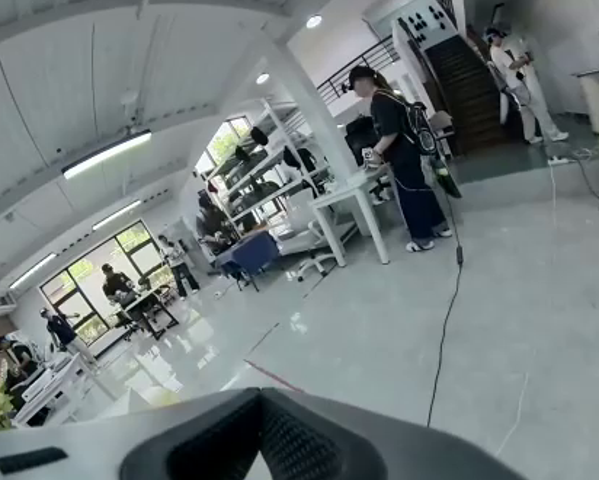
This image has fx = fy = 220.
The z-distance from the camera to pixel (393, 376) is 0.92 m.
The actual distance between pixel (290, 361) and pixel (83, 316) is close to 5.39 m.
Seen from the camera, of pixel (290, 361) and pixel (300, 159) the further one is pixel (300, 159).
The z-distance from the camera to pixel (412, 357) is 0.98 m.
